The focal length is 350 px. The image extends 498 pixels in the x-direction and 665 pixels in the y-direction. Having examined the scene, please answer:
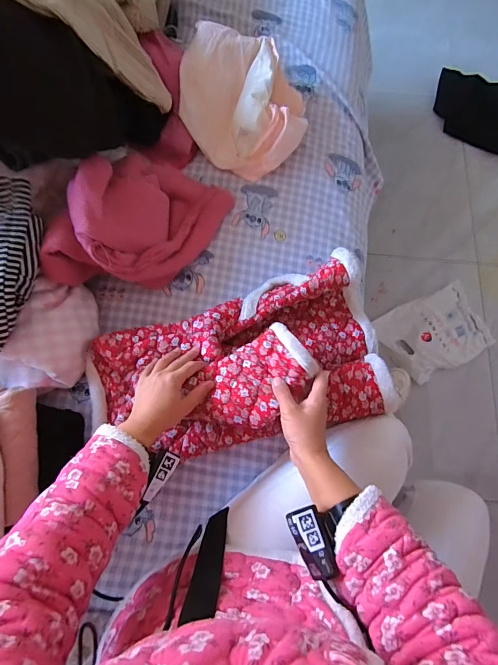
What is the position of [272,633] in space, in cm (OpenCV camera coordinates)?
(1.7, 21.6, 24.9)

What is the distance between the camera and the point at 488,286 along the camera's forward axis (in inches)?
62.13

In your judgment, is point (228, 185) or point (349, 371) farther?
point (228, 185)

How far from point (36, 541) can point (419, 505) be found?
587 mm

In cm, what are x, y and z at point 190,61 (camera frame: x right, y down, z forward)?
(-12.6, -58.2, 74.7)

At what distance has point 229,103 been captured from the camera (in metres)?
0.77

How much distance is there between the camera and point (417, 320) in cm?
124.7

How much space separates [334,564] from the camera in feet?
1.21

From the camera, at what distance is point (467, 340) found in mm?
1246

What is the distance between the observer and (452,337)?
4.025 ft

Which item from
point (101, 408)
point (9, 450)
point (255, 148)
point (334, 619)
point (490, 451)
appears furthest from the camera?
point (490, 451)

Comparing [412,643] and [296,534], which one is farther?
[296,534]

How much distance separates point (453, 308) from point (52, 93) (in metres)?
1.32

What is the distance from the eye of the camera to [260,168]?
0.75m

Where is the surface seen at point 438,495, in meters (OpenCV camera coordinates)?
(0.331, 0.284, 0.605)

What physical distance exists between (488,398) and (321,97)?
1.08 meters

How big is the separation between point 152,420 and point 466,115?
1.96 m

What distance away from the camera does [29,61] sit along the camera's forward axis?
478mm

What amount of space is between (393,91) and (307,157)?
4.242ft

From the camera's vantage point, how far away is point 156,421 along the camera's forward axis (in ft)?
1.56

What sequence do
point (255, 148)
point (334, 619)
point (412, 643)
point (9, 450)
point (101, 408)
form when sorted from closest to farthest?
point (412, 643), point (334, 619), point (9, 450), point (101, 408), point (255, 148)

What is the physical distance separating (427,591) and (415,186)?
1.64 meters

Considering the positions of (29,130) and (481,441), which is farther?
(481,441)
